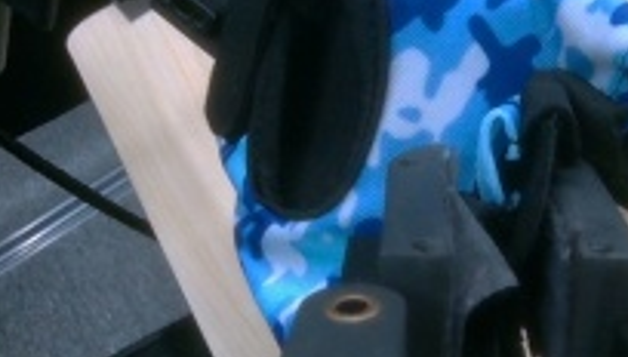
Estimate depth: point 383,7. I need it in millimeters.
95 mm
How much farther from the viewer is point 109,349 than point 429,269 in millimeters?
1042 mm
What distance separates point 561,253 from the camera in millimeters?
70 mm
